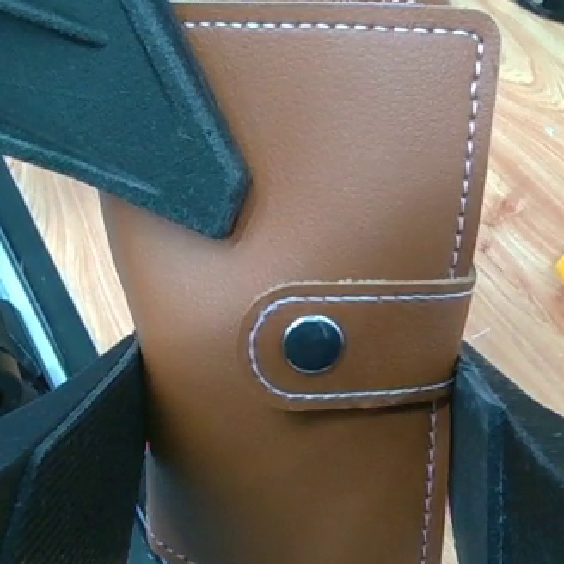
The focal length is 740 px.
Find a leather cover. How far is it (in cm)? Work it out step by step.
Pixel: (298, 459)
Opposite edges: (118, 268), (467, 308)
Apparent size = sqrt((467 - 118)^2 + (308 - 268)^2) = 351 px
Physical size: about 6.2 cm
Distance = focal length * physical size / apparent size = 740 * 6.2 / 351 = 13.1 cm
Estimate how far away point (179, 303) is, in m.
0.13
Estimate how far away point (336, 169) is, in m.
0.12
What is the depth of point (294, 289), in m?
0.12
